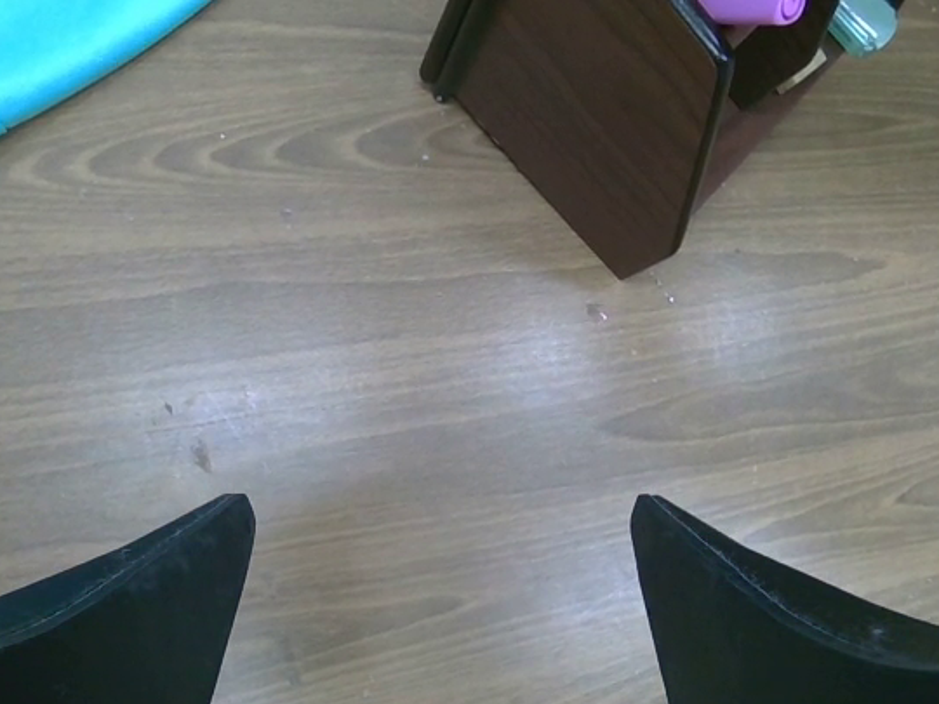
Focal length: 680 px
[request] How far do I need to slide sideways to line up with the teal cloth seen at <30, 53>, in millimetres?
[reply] The left/right gap between the gripper fingers and the teal cloth seen at <30, 53> measures 169 millimetres to the left.
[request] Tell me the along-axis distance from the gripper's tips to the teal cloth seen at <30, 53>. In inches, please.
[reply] Projected onto the approach axis, the distance from the fingertips to the teal cloth seen at <30, 53> comes to 8.1 inches.
